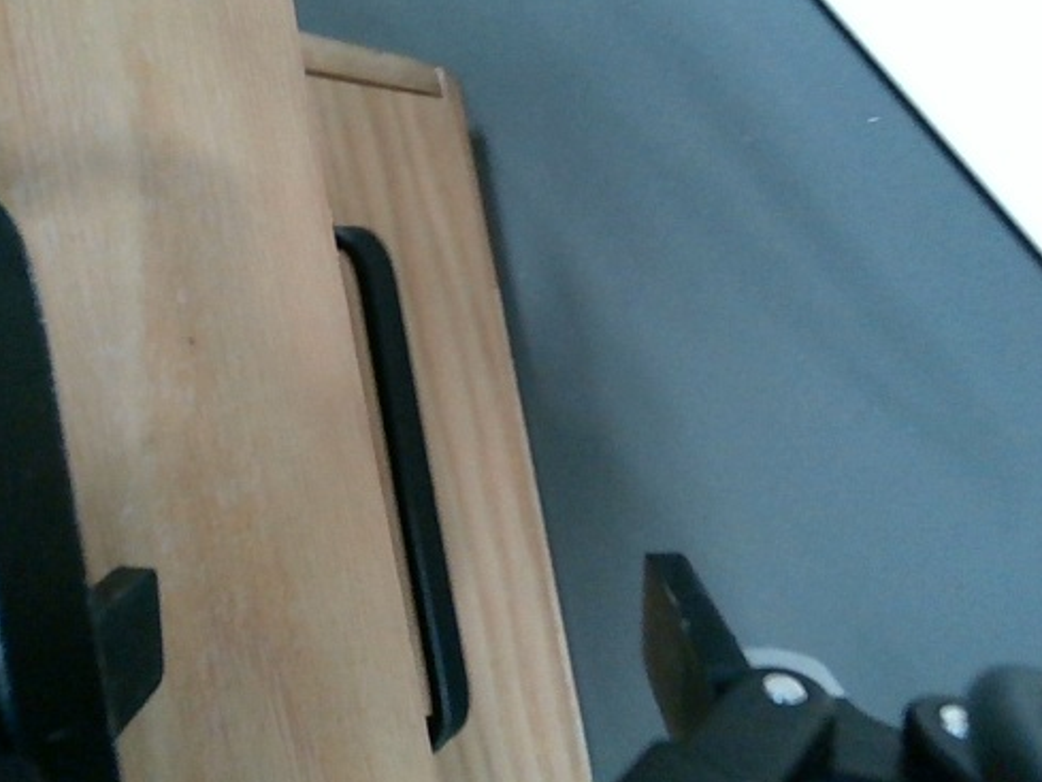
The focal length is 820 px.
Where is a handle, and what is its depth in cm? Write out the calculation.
Position in the image: (442, 646)
Edge pixels: (360, 229), (455, 733)
Size in pixels = √((455 − 360)² + (733 − 229)²) = 513 px
True size ≈ 16.1 cm
Distance from the camera = focal length × true size / size in pixels = 820 × 16.1 / 513 = 25.7 cm
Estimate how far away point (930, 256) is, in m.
0.280
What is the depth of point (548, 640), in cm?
34.7
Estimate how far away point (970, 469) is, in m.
0.279
